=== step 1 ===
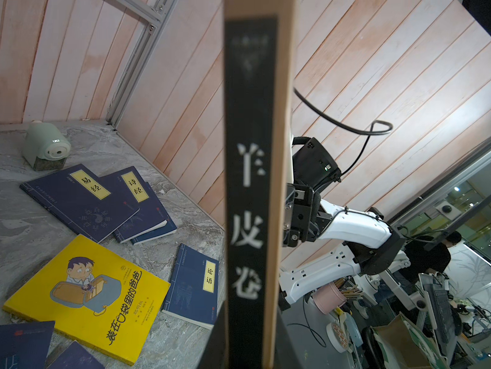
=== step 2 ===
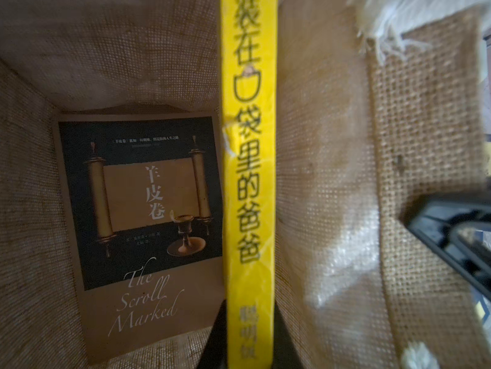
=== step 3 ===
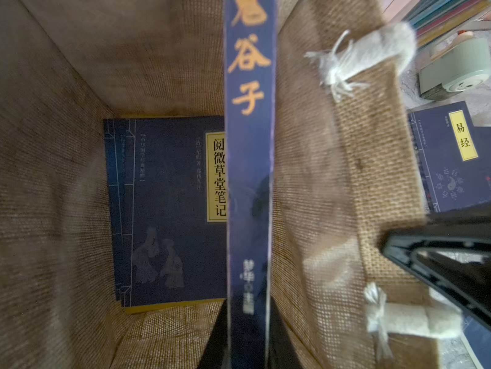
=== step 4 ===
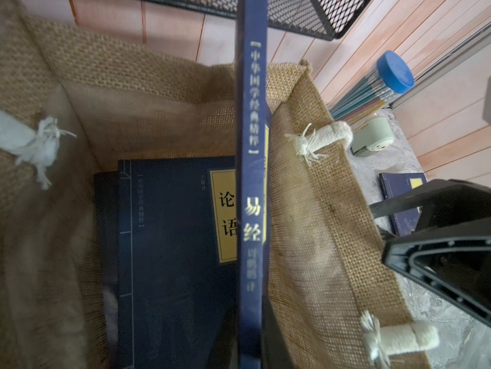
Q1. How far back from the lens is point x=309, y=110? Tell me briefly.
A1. 16.4 cm or so.

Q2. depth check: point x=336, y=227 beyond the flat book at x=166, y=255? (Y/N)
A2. N

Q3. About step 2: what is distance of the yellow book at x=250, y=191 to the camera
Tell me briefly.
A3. Somewhere near 5.2 cm.

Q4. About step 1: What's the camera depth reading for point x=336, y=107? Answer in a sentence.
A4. That's 67.4 cm.

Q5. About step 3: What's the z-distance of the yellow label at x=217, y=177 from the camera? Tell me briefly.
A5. Maybe 24.2 cm.

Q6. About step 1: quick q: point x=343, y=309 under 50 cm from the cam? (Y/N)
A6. N

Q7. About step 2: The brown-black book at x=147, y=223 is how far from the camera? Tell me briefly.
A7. About 21.4 cm.

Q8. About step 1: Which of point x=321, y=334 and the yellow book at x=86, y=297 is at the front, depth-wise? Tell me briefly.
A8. Looks like the yellow book at x=86, y=297.

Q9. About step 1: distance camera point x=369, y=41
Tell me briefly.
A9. Around 60.8 cm.

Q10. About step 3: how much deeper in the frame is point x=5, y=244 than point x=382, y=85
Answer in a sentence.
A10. The gap is 2.2 cm.

